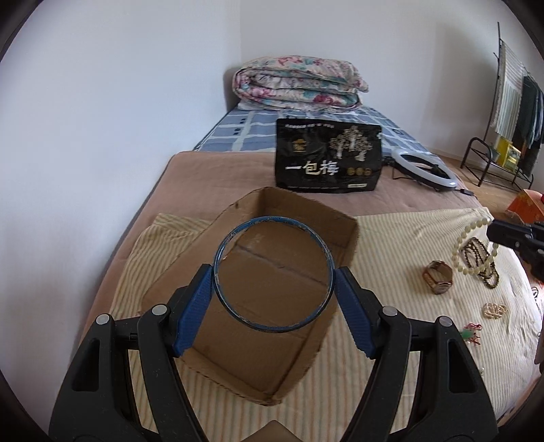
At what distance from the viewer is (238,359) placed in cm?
18.7

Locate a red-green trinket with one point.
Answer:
(470, 334)

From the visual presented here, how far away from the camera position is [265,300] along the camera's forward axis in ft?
0.811

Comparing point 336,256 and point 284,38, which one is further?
point 284,38

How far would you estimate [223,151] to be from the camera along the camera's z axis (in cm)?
62.1

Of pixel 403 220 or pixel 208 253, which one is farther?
pixel 403 220

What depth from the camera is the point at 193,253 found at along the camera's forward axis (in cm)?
23.8

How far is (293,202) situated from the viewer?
1.052 ft

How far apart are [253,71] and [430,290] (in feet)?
3.641

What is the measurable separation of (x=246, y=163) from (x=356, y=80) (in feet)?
2.771

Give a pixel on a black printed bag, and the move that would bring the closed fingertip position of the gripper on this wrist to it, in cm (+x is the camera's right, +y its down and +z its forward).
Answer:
[328, 159], offset (11.4, -14.6, 27.7)

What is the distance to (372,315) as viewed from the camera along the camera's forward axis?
2.81 inches

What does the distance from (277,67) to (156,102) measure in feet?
2.382

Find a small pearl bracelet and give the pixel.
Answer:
(494, 309)

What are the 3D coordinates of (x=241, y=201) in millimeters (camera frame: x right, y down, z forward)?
(-46, -19, 302)

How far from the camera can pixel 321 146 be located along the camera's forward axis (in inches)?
15.62

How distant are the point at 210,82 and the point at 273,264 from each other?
2.665 ft

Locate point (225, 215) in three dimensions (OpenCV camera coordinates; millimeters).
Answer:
(-65, 2, 282)

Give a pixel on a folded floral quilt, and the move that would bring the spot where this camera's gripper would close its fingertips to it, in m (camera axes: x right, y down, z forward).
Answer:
(295,83), offset (0.123, -0.723, 0.817)

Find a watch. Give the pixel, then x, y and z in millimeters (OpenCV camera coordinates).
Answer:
(437, 277), at (277, 106, 259)

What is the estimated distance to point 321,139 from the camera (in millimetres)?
391

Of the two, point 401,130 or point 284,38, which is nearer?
point 401,130

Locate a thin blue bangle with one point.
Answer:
[224, 243]
